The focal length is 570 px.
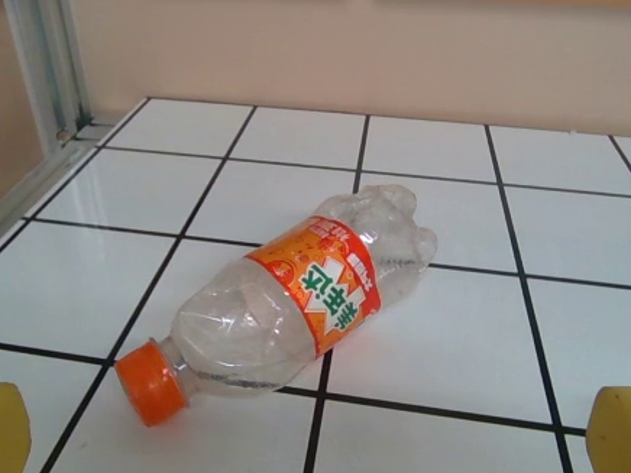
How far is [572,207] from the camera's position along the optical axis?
0.382 m

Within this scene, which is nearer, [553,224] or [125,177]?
[553,224]

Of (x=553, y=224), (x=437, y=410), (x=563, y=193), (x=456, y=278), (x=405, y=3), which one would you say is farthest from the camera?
(x=405, y=3)

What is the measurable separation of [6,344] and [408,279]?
0.196m

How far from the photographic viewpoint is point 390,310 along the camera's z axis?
29.9 centimetres

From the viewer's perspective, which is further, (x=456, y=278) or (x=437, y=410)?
(x=456, y=278)

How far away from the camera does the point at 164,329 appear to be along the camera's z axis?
28.3 cm

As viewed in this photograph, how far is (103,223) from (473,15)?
0.316 meters

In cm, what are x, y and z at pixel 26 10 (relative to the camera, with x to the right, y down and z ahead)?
(-23.4, -18.3, 44.5)

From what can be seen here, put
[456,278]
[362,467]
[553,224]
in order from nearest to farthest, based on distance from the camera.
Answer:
[362,467] → [456,278] → [553,224]

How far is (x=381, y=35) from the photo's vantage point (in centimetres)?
45.8

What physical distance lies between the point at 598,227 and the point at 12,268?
35.3 centimetres

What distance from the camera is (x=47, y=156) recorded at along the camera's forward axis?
49.3 cm

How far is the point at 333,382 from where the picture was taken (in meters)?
0.260

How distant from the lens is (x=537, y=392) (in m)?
0.259

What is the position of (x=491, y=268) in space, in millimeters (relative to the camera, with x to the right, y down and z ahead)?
(100, 18, 329)

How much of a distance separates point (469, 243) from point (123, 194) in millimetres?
227

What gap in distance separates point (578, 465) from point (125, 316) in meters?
0.214

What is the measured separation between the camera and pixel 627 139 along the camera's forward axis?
0.467 m

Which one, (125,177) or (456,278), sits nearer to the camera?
(456,278)

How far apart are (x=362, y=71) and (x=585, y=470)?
1.131ft

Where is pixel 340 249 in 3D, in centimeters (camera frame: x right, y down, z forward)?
(1.1, 0.5, 24.8)

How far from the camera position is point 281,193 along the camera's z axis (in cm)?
38.9
